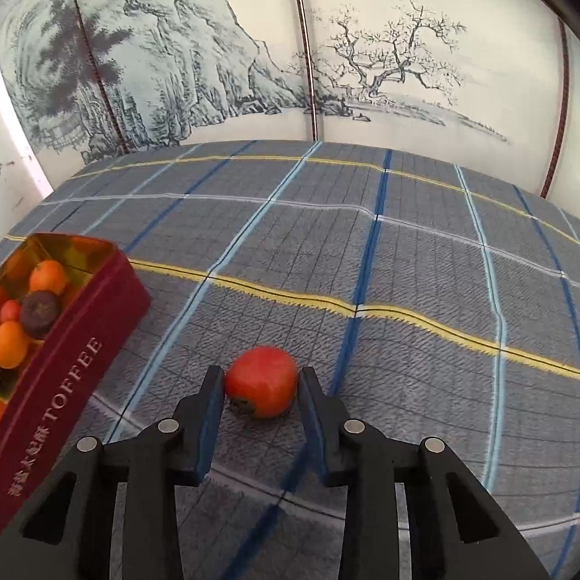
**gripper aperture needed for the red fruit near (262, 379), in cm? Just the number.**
2.9

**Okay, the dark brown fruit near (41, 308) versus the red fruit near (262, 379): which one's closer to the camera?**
red fruit

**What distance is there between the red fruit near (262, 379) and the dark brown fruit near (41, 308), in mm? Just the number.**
184

